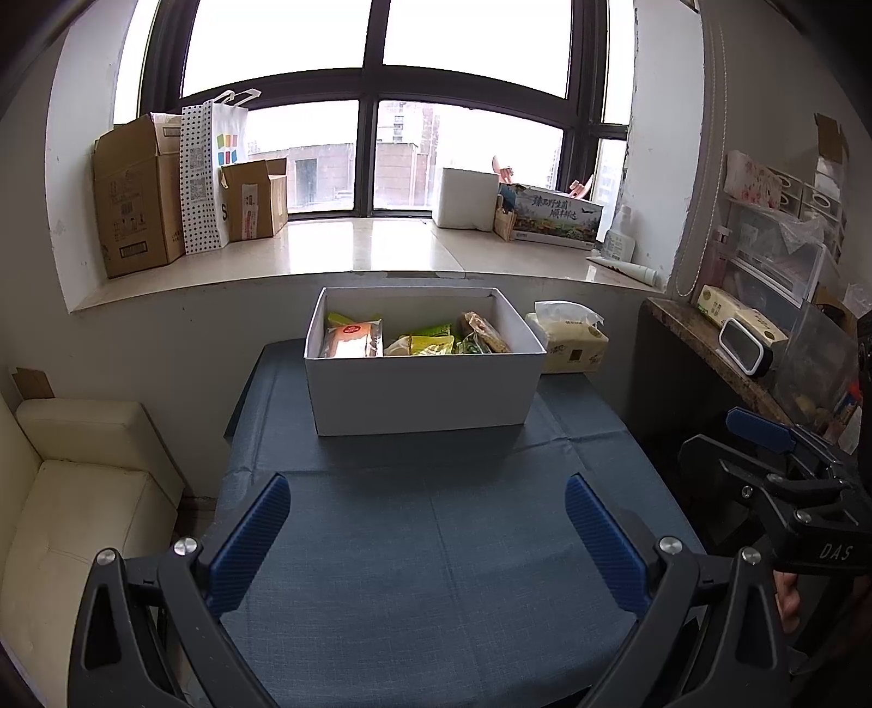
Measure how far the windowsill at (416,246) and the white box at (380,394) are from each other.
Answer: Close to 43.4 cm.
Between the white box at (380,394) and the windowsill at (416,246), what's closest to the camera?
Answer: Pretty sure it's the white box.
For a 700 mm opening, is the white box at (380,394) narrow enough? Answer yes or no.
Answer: yes
